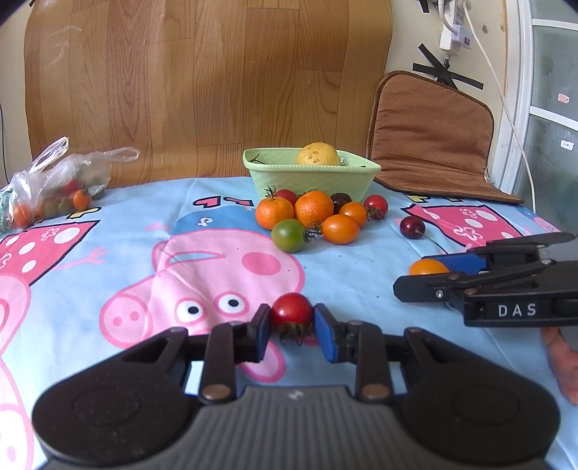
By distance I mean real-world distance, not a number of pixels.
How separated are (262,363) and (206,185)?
31.8 cm

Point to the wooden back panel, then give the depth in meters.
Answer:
[202, 87], 0.384 meters

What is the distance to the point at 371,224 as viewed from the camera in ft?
0.955

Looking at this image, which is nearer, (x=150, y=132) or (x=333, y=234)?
(x=333, y=234)

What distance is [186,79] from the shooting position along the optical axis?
37.0 centimetres

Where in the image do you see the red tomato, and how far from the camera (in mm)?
(292, 311), 141 mm

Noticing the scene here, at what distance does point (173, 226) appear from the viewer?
0.266 meters

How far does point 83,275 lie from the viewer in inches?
7.23

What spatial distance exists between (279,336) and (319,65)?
1.483 feet

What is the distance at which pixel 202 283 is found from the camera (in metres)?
0.191

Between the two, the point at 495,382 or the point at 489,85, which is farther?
the point at 489,85

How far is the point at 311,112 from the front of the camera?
456 millimetres

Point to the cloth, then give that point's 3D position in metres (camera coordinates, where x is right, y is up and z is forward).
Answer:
[108, 260], at (-0.172, -0.011, 0.205)

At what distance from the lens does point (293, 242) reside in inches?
8.81

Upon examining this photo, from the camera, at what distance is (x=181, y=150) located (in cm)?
44.5

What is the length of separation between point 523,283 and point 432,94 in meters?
0.519

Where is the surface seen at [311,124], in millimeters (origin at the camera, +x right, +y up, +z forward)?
(30, 234, 470)

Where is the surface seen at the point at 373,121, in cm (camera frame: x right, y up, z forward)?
(15.4, 25.3, 47.6)

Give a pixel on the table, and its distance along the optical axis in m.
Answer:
(361, 275), 0.212 m

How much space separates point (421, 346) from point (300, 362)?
7.9cm

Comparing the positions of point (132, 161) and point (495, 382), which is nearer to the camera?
point (495, 382)
